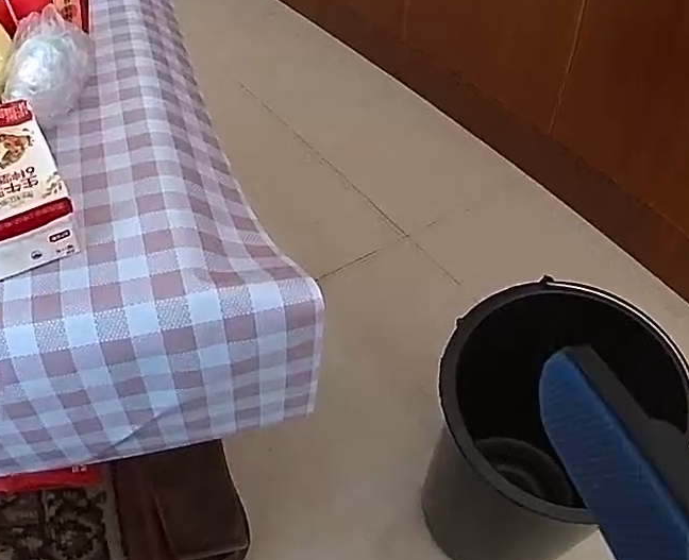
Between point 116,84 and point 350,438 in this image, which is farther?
point 350,438

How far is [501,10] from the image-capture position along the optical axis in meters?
0.97

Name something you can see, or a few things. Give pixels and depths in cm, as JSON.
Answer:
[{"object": "bin", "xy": [493, 402], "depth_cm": 69.5}]

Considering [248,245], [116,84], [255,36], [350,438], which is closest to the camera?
[248,245]

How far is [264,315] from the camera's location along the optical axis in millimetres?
306

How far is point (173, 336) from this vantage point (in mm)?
296

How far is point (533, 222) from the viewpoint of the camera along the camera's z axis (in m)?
1.02

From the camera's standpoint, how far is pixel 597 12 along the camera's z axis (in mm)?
817

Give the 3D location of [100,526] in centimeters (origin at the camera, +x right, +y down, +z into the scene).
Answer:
(-21.7, 24.0, 55.3)

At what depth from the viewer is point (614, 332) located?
60.3 cm

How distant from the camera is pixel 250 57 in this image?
1331 millimetres

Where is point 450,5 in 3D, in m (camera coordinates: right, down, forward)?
(0.193, -0.467, 1.054)

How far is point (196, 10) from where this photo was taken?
148.9cm

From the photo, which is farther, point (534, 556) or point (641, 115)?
point (641, 115)

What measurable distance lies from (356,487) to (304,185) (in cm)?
52.4

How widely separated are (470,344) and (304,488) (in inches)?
10.35

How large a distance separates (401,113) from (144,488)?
0.86 m

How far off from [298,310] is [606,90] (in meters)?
0.75
